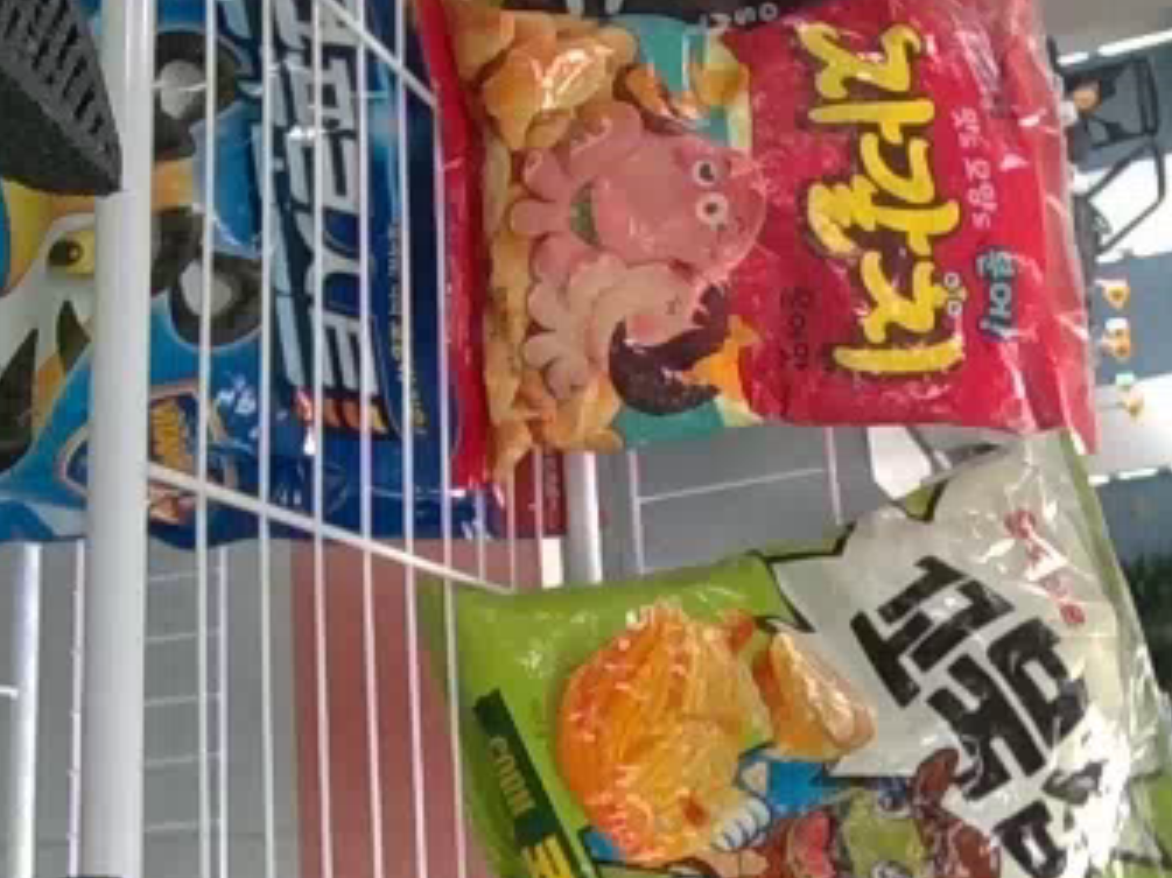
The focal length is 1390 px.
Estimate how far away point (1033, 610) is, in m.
0.44
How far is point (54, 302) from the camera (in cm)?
46.2
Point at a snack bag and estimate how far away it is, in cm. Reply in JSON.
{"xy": [788, 222], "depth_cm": 43.9}
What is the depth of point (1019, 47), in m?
0.46
